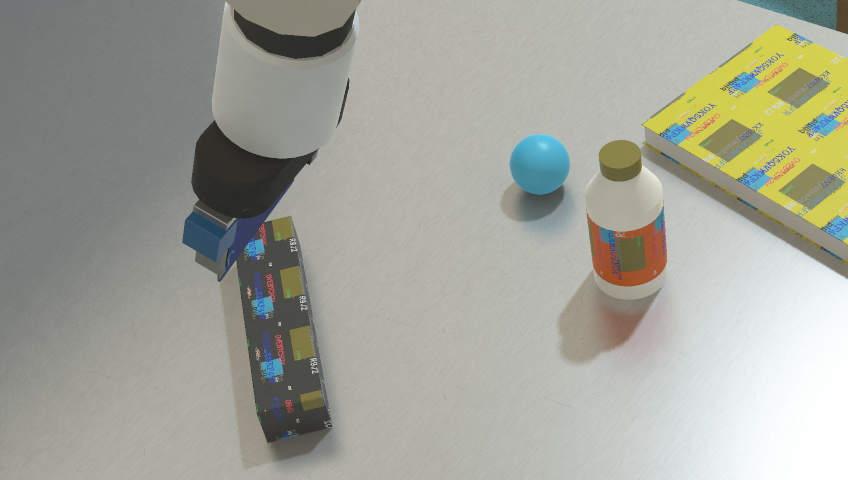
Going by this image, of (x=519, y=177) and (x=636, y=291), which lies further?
(x=519, y=177)

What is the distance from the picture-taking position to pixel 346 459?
1134 millimetres

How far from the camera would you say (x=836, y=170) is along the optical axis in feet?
4.032

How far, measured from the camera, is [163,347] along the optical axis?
1240 millimetres

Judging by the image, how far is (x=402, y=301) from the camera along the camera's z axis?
1.234m

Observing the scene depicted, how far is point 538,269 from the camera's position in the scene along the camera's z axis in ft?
4.052

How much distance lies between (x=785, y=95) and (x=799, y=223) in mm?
139

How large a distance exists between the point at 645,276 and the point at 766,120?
0.638 ft

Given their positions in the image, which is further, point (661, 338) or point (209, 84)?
point (209, 84)

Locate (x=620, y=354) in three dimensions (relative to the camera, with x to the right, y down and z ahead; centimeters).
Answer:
(14.4, 8.4, 116.2)

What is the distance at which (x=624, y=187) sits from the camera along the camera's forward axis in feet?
3.713

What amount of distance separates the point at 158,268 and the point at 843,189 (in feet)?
1.809

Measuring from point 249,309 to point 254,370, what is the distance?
0.062 m

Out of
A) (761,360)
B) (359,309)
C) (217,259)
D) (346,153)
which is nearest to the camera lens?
(217,259)

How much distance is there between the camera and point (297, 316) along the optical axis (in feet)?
3.906

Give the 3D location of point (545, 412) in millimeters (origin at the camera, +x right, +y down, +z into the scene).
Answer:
(87, 124, 1135)

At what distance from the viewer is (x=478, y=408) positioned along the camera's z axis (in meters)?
1.147
